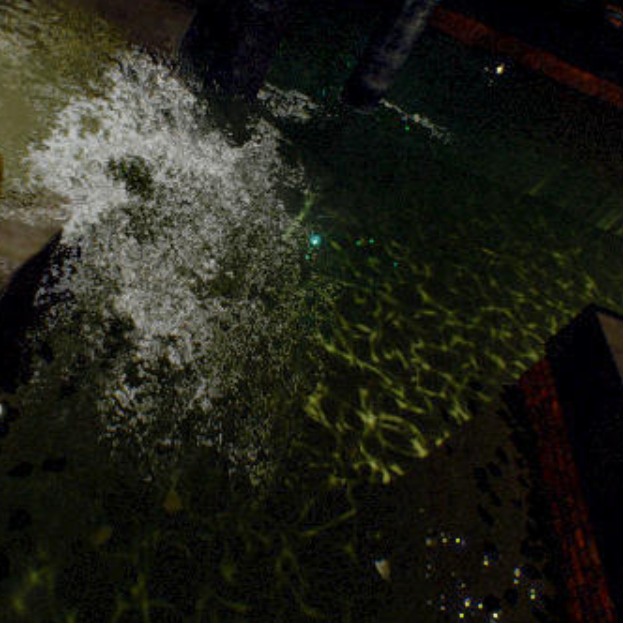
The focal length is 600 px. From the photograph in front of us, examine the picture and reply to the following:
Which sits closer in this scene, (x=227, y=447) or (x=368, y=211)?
(x=227, y=447)

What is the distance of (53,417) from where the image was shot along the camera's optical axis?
7748mm

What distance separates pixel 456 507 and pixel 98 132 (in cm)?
551

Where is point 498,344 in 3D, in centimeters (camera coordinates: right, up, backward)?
(393, -57, -1403)

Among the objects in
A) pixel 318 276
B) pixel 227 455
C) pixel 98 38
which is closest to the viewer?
pixel 98 38

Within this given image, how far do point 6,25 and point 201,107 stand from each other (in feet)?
11.3

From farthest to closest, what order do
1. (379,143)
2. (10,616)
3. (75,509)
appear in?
(379,143)
(75,509)
(10,616)

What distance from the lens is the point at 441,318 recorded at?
539 inches

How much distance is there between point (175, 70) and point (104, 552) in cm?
588

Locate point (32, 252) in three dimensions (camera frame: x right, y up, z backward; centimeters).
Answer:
(-173, 36, -351)

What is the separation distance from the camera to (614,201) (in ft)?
54.8

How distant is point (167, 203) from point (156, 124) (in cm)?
275

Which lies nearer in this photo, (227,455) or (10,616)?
(10,616)

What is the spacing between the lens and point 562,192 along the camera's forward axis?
1683 cm

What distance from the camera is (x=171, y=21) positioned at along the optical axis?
19.7 feet

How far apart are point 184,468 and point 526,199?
12.0 meters

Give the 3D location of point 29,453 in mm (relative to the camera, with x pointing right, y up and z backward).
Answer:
(-3384, -1657, -7145)

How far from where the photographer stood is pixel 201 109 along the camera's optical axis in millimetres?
7606

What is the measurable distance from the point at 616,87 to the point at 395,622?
41.2ft

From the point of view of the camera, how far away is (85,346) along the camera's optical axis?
853cm

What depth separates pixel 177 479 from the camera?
8.70 m

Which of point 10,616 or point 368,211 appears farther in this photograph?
point 368,211

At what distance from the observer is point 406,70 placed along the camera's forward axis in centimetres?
1432
